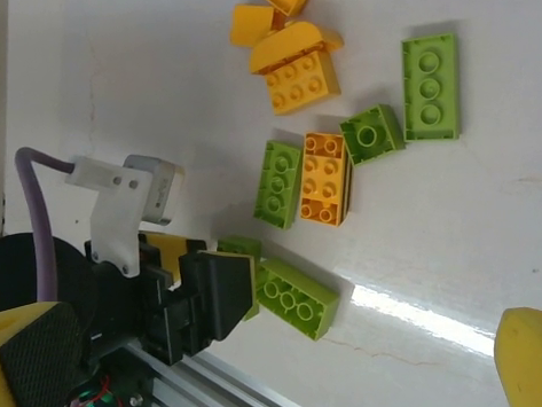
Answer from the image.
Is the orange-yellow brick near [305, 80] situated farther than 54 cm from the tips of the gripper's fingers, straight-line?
No

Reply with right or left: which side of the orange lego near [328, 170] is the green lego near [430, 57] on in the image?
Right

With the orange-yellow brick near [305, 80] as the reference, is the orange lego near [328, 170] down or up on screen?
Down

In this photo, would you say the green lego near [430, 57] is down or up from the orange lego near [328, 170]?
Up

